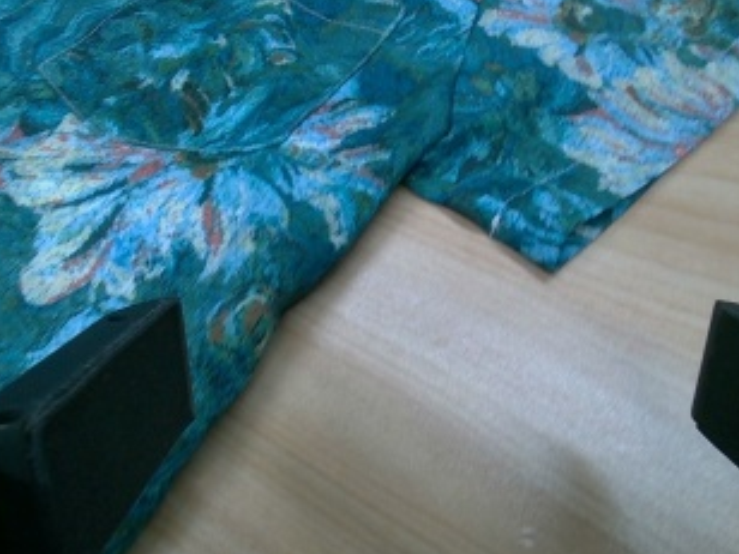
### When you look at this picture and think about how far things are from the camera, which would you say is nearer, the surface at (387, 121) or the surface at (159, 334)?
the surface at (159, 334)

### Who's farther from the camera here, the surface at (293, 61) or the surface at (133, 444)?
the surface at (293, 61)

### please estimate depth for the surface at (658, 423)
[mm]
about 117mm

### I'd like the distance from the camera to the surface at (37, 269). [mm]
about 136mm

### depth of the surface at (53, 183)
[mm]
about 147mm

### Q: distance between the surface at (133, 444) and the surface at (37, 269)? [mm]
about 88mm

